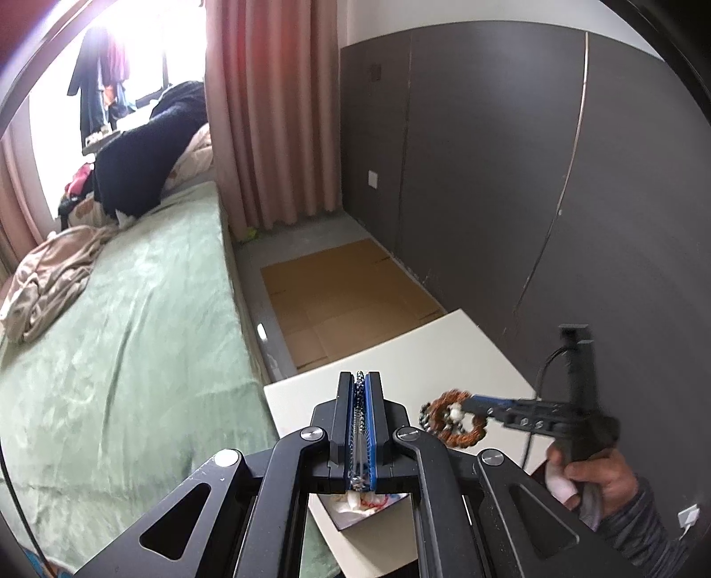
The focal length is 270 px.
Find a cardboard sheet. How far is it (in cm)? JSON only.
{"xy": [339, 302], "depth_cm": 125.0}
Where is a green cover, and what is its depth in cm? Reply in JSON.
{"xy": [141, 382], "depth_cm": 43.7}
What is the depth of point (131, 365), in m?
0.463
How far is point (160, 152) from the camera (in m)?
1.005
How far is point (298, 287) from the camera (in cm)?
132.2
